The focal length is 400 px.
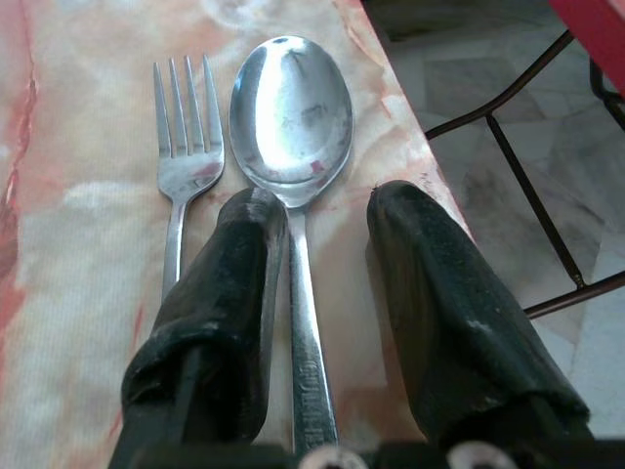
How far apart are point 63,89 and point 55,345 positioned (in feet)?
0.35

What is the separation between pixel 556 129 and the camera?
3.162 ft

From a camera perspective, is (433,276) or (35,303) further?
(35,303)

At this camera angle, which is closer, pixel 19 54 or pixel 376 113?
pixel 376 113

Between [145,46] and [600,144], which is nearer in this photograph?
[145,46]

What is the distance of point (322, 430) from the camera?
0.282 feet

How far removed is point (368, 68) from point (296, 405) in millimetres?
111

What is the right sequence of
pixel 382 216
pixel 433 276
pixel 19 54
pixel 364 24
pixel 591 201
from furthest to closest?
pixel 591 201 > pixel 19 54 > pixel 364 24 > pixel 382 216 > pixel 433 276

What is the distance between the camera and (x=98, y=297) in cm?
11.2

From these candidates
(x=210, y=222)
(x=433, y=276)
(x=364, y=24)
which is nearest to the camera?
(x=433, y=276)

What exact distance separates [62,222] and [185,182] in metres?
0.04

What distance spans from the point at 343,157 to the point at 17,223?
0.11 meters

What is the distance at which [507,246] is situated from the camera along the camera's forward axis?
855mm

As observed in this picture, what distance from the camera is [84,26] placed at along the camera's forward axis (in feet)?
0.60

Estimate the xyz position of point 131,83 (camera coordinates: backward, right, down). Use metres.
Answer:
(-0.157, -0.071, -0.057)

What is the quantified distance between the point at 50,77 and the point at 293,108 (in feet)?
0.37

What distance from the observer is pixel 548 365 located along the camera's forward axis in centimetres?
6.3

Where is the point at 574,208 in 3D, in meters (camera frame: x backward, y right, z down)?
(-0.877, 0.584, -0.041)

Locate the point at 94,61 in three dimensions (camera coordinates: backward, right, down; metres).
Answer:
(-0.169, -0.093, -0.071)

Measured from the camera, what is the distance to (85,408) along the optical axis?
98 millimetres

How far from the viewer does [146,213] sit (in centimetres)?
12.3

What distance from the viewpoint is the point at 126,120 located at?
14.6 cm

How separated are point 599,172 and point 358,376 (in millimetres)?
1052
